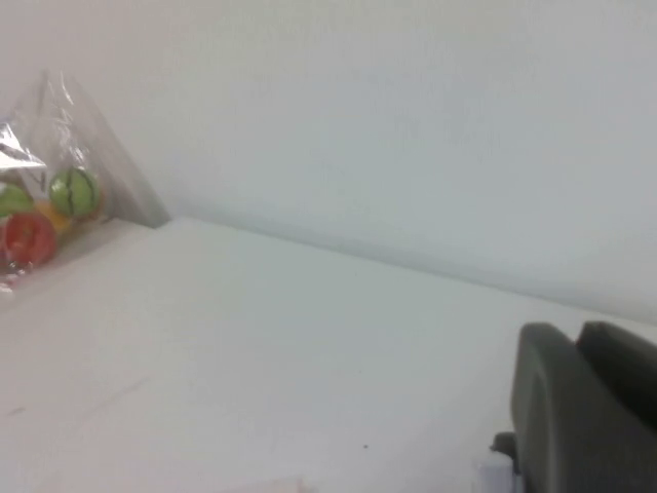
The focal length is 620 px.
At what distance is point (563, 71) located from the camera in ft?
1.41

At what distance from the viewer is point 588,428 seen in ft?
0.25

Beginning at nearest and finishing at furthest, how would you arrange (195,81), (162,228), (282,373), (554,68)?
1. (554,68)
2. (282,373)
3. (195,81)
4. (162,228)

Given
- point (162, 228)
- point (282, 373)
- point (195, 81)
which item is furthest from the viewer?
point (162, 228)

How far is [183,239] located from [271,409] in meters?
0.42

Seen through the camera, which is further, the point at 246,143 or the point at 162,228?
the point at 162,228

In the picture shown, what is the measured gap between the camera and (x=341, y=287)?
0.64 metres

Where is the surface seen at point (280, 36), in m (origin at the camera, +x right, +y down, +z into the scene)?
(-0.036, -0.199, 0.570)

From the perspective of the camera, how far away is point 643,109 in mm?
419

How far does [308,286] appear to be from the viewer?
0.66 m

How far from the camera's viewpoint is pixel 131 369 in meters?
0.59

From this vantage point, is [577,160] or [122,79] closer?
[577,160]

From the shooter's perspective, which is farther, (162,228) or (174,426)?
(162,228)

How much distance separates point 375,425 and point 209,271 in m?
0.35

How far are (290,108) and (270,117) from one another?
0.03m

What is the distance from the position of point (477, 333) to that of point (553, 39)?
0.24m

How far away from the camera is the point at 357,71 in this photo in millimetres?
538

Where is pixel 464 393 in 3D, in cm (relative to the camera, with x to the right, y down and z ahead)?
(10.9, 10.6, 47.0)

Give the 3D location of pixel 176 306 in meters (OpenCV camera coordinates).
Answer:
(-0.158, 0.058, 0.680)

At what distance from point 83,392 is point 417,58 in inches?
16.22

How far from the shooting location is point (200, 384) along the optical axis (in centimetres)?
54.3

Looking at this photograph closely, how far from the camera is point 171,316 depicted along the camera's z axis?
2.165 feet

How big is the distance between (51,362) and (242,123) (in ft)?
1.03
